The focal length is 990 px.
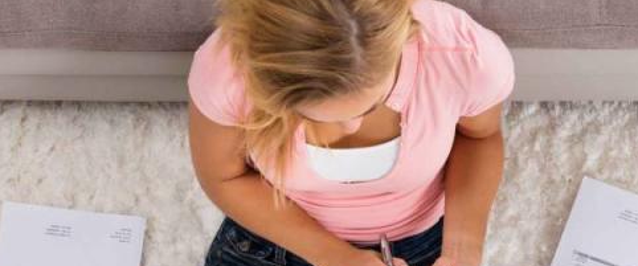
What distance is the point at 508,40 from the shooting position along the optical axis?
4.44 feet

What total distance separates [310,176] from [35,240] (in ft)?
2.39

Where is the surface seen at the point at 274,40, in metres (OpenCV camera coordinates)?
(-0.04, -0.09, 0.96)

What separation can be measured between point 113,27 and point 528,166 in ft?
2.47

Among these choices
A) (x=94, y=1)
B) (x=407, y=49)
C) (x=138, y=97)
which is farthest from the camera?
(x=138, y=97)

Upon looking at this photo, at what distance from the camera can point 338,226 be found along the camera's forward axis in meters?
1.40

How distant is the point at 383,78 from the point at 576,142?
815 mm

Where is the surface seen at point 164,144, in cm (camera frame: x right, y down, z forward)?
(-27, 2, 177)

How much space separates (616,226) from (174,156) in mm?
781

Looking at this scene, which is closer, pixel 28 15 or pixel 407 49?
pixel 407 49

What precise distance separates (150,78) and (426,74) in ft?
1.87

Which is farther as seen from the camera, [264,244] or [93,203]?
[93,203]

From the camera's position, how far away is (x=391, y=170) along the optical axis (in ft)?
4.04

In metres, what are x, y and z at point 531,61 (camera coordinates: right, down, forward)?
(0.30, -0.10, 1.41)

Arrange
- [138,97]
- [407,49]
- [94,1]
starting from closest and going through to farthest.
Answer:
[407,49] < [94,1] < [138,97]

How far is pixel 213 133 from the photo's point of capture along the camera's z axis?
121 cm

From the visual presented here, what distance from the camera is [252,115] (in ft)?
3.68

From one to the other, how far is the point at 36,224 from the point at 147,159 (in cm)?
23

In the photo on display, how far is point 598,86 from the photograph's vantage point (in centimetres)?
154

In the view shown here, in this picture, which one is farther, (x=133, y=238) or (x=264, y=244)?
(x=133, y=238)

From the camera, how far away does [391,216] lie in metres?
1.37

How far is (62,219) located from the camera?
176 centimetres

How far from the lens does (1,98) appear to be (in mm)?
1705
